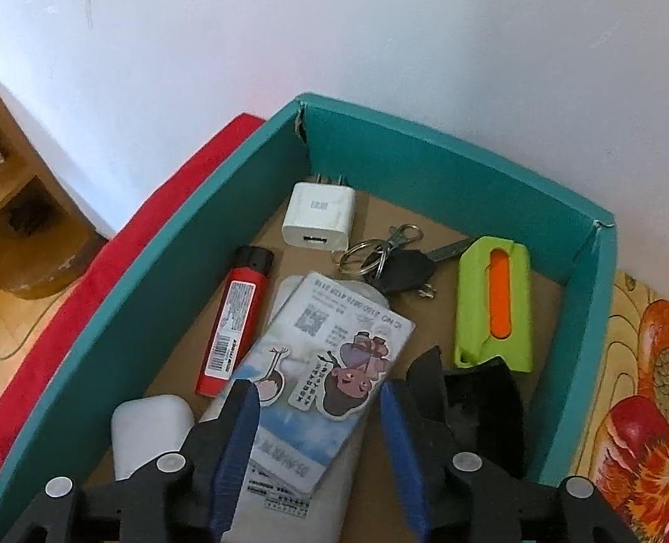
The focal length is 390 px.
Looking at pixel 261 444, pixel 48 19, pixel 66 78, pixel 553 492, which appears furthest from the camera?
pixel 66 78

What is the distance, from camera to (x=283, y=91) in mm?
252

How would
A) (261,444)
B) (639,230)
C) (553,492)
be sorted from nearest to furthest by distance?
(553,492) < (261,444) < (639,230)

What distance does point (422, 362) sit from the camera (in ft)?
0.469

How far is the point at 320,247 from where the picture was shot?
0.213 metres

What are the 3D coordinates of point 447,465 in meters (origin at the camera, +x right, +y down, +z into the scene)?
(0.025, 0.042, 0.074)

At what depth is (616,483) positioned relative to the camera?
0.138m

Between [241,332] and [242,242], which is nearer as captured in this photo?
[241,332]

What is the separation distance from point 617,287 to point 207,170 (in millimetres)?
288

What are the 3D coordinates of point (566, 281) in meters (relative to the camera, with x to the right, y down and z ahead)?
(0.133, 0.004, 0.192)

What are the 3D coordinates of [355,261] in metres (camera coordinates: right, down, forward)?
(0.011, -0.005, 0.211)

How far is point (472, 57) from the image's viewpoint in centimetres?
16.6

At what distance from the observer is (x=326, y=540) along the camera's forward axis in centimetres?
12.7

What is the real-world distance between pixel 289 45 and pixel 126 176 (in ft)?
1.514

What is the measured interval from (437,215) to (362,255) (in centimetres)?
5.1

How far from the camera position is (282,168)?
216 millimetres

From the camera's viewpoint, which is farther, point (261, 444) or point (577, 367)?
point (261, 444)

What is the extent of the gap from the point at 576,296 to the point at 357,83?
173 mm

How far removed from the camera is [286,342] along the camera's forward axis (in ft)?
0.553

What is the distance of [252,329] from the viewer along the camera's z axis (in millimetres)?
186

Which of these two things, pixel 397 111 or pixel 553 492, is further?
pixel 397 111

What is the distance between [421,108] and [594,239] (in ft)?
0.397

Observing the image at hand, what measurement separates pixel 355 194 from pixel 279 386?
0.372ft
